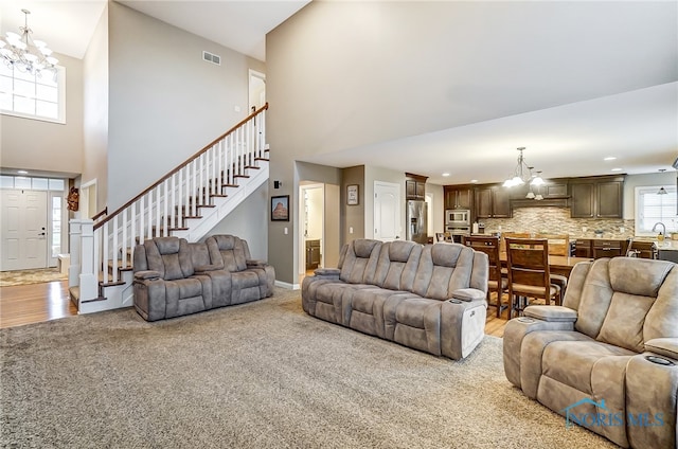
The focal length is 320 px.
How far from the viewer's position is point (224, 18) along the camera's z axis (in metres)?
6.28

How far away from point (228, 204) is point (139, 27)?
380cm

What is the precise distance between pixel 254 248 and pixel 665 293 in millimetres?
6311

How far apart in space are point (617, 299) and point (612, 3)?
2.52m

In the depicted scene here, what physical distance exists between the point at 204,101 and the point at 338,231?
4090mm

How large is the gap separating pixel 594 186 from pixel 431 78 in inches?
230

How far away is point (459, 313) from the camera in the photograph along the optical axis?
291 cm

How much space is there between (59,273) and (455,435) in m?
9.29

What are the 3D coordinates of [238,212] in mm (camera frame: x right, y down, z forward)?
(-2098, -255, 6738)

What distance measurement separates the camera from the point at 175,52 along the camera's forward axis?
21.7 feet

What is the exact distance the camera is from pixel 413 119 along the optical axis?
166 inches

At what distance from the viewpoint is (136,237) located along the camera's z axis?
5.02 metres

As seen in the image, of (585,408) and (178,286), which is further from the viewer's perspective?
(178,286)

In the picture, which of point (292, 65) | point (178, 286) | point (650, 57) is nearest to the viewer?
point (650, 57)

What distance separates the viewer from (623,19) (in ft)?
9.07

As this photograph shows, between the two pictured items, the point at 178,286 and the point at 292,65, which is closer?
the point at 178,286

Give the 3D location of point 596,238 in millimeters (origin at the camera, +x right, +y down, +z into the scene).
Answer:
(5518, 306, 6879)

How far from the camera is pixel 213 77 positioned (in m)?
7.21

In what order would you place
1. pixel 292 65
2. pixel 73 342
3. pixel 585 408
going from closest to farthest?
pixel 585 408, pixel 73 342, pixel 292 65

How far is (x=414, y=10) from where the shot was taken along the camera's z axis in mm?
4098

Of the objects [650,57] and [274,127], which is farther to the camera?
[274,127]

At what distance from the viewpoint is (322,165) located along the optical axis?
661cm

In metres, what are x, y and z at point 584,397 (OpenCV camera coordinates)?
(1.49, 1.05, 1.95)
